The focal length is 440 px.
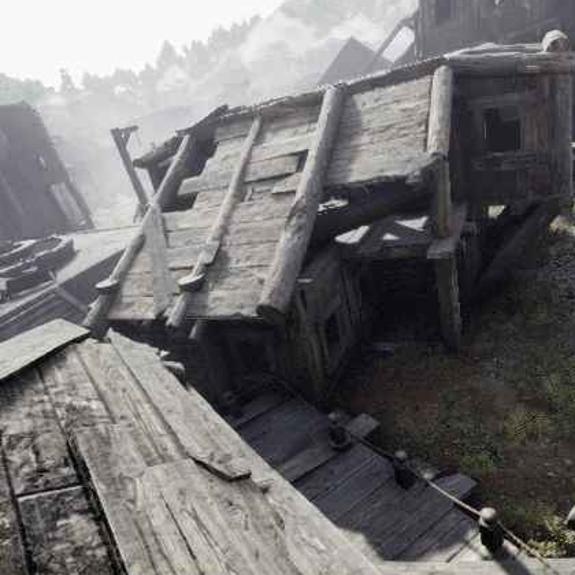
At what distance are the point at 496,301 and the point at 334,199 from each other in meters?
5.36

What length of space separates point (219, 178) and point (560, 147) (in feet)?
25.2

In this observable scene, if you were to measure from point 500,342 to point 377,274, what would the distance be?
394 centimetres

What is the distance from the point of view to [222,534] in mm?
2750

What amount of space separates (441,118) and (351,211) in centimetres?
243

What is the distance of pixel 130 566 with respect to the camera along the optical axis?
2.32m

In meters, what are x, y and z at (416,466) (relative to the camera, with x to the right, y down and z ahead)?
(2.16, 2.98, 6.87)

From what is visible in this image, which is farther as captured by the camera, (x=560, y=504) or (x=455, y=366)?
(x=455, y=366)

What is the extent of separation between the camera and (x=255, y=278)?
8.69 m

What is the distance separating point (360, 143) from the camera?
383 inches

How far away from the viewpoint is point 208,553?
257 centimetres

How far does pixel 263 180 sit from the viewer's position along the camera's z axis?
34.5 feet

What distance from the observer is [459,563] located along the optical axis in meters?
5.14

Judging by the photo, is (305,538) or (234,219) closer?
(305,538)

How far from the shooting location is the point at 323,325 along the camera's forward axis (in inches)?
406

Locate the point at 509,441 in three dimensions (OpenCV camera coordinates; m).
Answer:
(3.93, 2.71, 7.26)

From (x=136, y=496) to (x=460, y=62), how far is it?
10.3m

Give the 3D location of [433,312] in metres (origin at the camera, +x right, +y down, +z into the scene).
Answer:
(4.05, 0.73, 11.96)

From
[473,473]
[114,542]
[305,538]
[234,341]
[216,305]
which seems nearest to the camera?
[114,542]

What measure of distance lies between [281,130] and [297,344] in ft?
18.4

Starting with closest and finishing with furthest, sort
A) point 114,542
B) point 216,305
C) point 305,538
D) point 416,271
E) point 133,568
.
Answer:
point 133,568
point 114,542
point 305,538
point 216,305
point 416,271

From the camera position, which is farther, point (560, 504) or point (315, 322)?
point (315, 322)

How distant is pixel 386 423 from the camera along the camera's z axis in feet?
27.8
